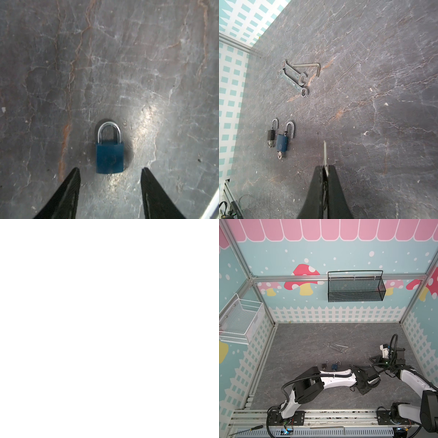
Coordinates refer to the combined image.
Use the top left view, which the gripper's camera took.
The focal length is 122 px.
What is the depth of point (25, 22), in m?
0.100
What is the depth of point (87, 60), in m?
0.106
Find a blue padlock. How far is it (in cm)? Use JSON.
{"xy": [109, 157], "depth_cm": 10.4}
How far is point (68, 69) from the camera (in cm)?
10.6
